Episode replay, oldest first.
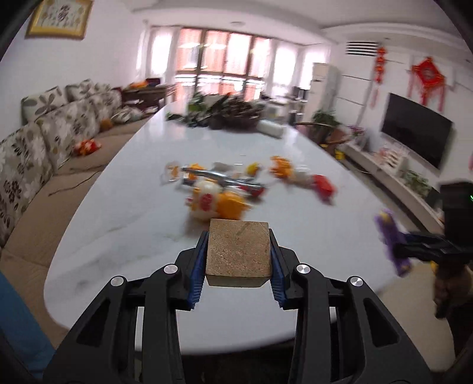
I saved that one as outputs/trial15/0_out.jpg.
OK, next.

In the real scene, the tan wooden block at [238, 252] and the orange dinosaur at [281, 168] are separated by 0.39 m, point to point.
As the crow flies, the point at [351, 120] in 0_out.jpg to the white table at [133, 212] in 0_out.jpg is 3.59 m.
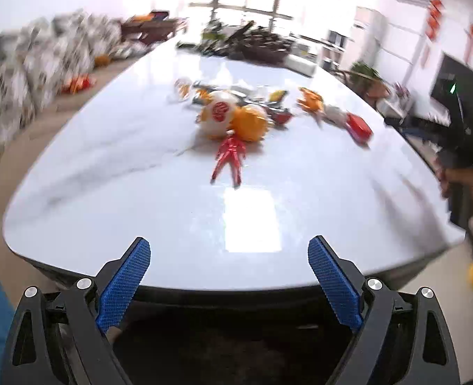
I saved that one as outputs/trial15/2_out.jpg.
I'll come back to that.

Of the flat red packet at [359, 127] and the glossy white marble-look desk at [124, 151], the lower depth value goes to the glossy white marble-look desk.
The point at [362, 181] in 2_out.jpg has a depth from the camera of 0.28 m.
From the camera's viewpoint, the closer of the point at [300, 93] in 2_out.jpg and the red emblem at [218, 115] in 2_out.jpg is the red emblem at [218, 115] in 2_out.jpg.
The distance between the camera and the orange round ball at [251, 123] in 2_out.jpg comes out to 0.26 m.
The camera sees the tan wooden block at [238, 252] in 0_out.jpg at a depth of 0.09 m.
